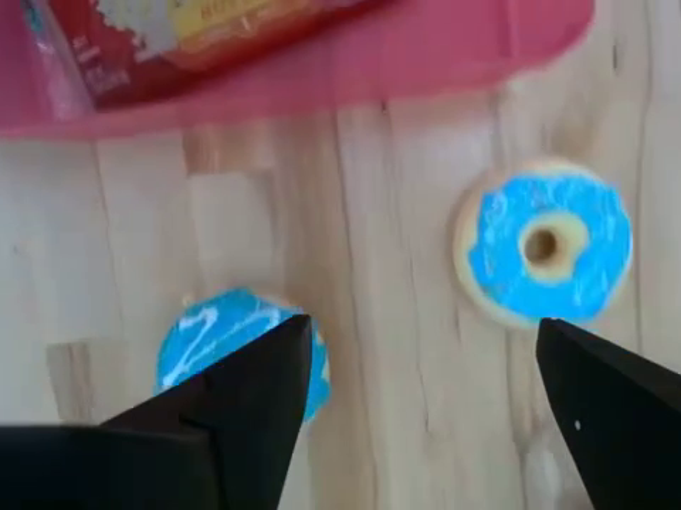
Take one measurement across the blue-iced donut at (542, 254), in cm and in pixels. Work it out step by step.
True span ≈ 8.0 cm
Edge pixels: (455, 254), (630, 234)
Span in the image = √((630 − 455)² + (254 − 234)²) = 176 px
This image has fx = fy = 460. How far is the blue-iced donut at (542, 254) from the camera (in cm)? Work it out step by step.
Depth = focal length × true span / span in the image = 460 × 8.0 / 176 = 20.9 cm
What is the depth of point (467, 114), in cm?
23.1
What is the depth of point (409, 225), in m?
0.237
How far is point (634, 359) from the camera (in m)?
0.083
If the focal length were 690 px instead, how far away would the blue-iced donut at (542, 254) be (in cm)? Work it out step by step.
Depth = focal length × true span / span in the image = 690 × 8.0 / 176 = 31.4 cm
